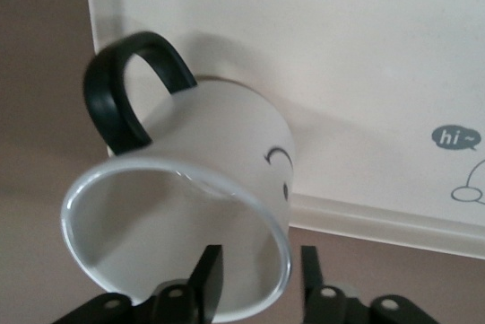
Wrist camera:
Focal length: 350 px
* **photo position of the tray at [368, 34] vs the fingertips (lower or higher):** Higher.
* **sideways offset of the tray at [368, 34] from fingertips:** Right: 53 mm.
